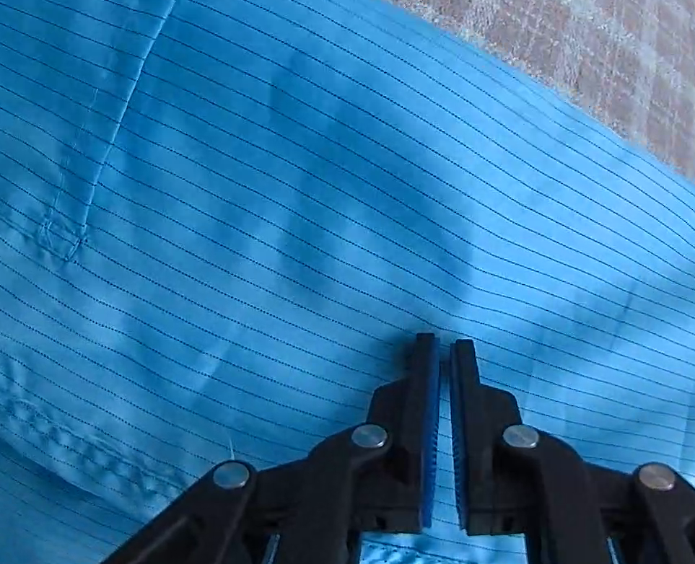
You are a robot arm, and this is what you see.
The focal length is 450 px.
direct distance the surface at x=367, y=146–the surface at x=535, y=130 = 2.4 inches.
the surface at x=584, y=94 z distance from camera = 6.5 inches.
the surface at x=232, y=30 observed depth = 4.5 inches.
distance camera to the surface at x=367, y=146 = 4.8 inches.
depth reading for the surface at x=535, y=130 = 5.4 inches.
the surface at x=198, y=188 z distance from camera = 4.7 inches.
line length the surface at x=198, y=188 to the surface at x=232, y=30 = 1.9 inches.
